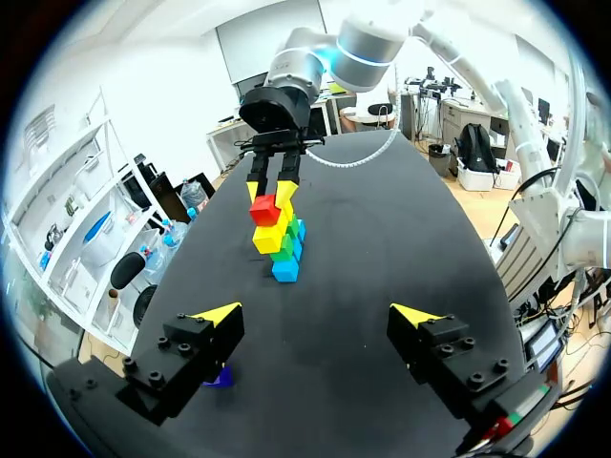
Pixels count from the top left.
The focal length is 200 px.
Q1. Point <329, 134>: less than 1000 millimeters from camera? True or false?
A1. false

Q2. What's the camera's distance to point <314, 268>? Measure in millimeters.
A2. Roughly 320 millimeters from the viewpoint.

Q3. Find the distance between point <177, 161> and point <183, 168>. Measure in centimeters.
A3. Approximately 14.4 centimeters.

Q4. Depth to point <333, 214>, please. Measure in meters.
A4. About 0.408 meters from the camera.

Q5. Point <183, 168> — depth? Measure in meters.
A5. The depth is 2.134 meters.

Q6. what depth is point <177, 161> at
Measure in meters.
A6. Close to 2.011 meters.

